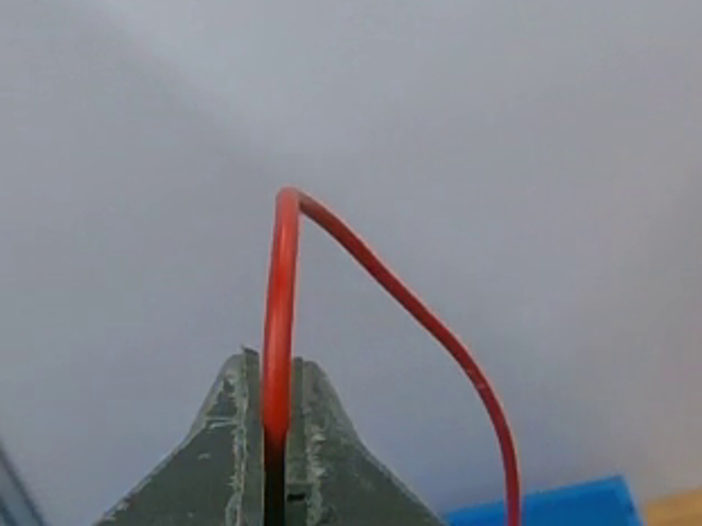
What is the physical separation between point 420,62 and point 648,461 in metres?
0.429

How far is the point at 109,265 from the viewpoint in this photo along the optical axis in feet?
2.368

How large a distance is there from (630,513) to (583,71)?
12.96 inches

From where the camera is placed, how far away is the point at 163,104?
0.669 m

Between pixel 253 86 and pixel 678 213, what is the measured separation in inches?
13.28

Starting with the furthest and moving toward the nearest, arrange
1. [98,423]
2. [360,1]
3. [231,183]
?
[98,423], [231,183], [360,1]

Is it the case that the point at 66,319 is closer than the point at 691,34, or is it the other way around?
the point at 691,34

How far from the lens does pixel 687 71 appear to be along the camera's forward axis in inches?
27.70

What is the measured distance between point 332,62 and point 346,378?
263mm

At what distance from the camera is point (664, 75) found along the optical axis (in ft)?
2.310

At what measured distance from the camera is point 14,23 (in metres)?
0.632

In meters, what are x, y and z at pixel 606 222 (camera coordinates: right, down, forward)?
(0.192, -0.031, 0.755)

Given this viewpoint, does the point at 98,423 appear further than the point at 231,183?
Yes

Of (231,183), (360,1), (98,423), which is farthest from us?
(98,423)

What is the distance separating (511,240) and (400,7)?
200 millimetres

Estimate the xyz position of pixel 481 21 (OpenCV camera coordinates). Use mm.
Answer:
(87, -164, 669)

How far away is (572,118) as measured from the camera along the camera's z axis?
711 mm

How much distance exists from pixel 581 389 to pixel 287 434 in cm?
75.0

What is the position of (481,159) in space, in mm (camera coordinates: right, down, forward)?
(94, -75, 718)

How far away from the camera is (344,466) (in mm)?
100

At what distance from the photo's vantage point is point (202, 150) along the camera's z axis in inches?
27.08

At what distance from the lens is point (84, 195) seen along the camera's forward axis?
27.29 inches

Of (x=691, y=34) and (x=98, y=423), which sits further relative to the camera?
(x=98, y=423)
